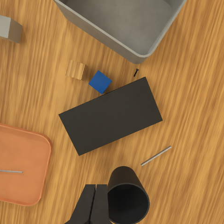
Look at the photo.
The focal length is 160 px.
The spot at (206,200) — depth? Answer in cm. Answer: Estimated at 39.8 cm.
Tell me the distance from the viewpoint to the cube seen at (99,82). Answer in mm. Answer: I'd say 325 mm.
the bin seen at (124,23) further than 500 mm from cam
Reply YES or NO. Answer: NO
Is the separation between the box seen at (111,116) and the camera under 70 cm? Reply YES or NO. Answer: YES
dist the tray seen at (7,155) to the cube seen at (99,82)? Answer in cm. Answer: It comes to 27.9 cm.
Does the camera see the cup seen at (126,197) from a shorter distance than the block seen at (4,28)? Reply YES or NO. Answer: NO
